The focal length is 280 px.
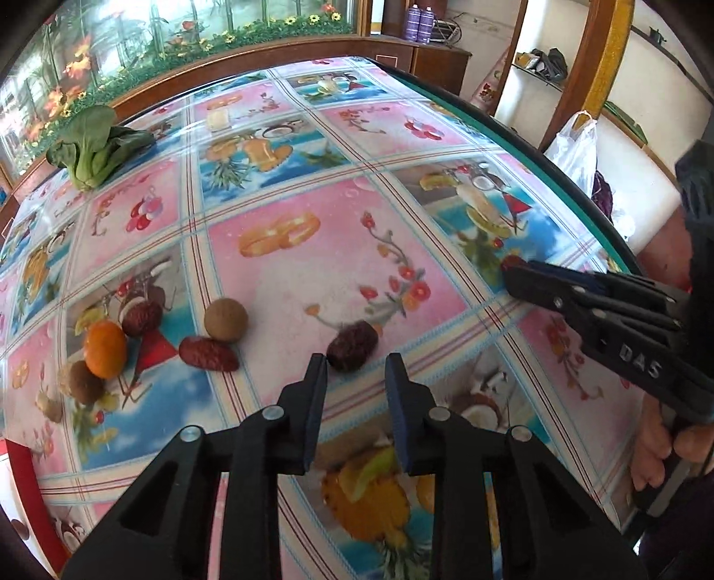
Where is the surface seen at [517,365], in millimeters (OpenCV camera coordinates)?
(91, 40, 129)

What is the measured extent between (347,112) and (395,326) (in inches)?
10.25

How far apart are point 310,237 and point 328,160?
0.087 m

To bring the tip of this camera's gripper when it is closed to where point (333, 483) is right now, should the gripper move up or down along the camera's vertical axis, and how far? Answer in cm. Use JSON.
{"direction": "down", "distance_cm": 4.8}

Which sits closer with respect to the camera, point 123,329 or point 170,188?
point 123,329

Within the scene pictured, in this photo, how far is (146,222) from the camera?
0.169 metres

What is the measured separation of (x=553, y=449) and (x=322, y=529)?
0.414ft

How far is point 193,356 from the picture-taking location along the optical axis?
0.367 ft

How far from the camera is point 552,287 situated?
0.114 metres

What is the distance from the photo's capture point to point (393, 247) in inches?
6.49

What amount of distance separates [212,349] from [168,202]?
0.149 meters

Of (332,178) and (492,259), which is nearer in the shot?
(492,259)

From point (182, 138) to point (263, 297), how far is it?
0.261m

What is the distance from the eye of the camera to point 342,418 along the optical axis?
0.376ft

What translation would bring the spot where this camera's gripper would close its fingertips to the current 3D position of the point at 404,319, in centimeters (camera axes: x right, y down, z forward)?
(2.6, -2.2, 1.1)

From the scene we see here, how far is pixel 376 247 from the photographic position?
16.4cm

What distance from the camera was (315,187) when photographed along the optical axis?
190 millimetres

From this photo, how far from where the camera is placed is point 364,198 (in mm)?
185

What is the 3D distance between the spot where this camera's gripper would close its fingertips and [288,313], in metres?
0.042

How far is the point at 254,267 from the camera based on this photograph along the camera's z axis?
0.498 feet

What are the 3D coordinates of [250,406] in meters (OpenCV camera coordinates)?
(-0.048, 0.052, 0.114)

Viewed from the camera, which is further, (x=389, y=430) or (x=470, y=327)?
(x=470, y=327)

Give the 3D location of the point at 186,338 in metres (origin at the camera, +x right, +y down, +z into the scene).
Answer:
(-0.081, 0.022, 0.115)

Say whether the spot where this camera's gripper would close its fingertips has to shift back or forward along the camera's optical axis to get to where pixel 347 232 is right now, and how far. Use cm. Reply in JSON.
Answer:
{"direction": "forward", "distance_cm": 3.8}

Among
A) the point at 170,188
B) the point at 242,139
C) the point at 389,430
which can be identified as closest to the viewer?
the point at 389,430

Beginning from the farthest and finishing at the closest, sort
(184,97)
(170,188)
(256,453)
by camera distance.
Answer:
1. (184,97)
2. (170,188)
3. (256,453)

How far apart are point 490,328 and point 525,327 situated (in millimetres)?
27
